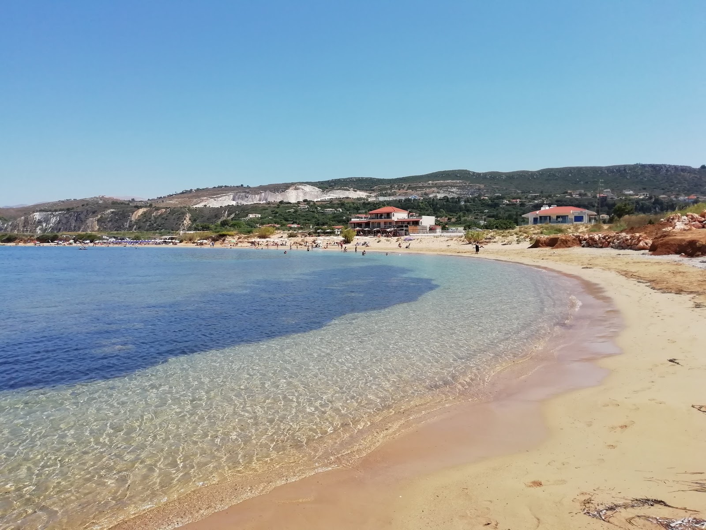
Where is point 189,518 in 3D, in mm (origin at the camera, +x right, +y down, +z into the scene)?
(-1579, 2442, 4223)

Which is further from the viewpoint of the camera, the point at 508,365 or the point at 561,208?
the point at 561,208

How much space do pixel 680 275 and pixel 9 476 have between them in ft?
74.5

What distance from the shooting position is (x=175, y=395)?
7.70 m

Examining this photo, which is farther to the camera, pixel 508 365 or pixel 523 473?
pixel 508 365

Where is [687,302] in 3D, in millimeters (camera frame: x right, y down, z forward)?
(10086, 1138, 13227)

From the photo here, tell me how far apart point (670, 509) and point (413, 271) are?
93.7 ft

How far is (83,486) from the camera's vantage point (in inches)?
192

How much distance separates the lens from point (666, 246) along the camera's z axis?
27.1 meters

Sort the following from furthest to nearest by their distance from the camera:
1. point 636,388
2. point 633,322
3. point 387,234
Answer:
point 387,234 > point 633,322 > point 636,388

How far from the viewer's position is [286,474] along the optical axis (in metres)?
5.02

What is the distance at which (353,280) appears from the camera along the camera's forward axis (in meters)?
26.3

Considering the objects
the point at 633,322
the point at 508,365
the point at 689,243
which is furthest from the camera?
the point at 689,243

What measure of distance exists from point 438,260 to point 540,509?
39789 millimetres

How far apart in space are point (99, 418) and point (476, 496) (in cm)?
567

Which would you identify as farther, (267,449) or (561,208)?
(561,208)

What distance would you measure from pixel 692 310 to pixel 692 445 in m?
9.18

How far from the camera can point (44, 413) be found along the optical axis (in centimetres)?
693

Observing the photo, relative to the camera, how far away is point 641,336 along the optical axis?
1037cm

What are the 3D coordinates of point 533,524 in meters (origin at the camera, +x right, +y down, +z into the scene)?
(1.54, 2.21, 3.74)

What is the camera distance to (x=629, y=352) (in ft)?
30.4

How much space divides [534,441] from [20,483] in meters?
6.08

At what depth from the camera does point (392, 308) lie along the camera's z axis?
16500 mm
